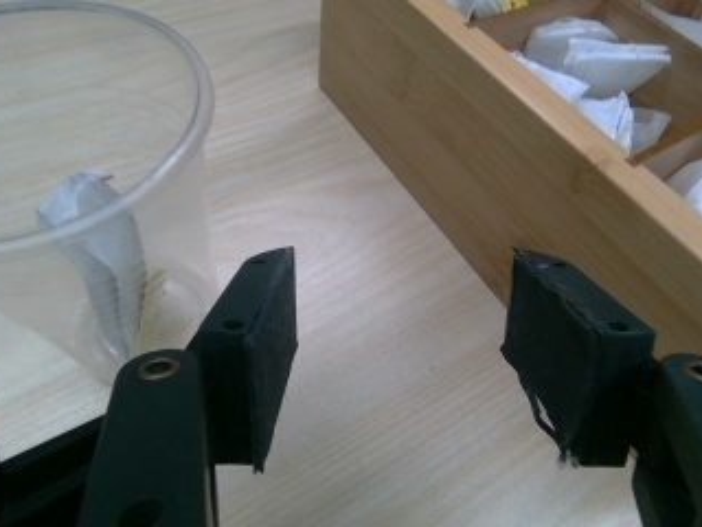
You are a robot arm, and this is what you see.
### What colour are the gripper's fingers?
The gripper's fingers are black.

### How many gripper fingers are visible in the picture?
Two gripper fingers

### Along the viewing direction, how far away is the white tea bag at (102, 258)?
around 9.2 cm

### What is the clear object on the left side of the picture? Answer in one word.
Cup

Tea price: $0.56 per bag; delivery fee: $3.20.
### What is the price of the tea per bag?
$0.56 per bag

